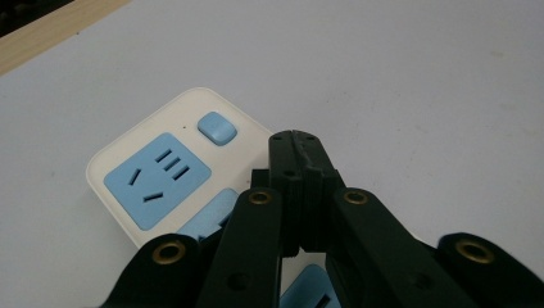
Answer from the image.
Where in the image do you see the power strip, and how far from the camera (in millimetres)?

(137, 173), 116 millimeters

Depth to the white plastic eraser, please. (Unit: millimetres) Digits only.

Not in the image.

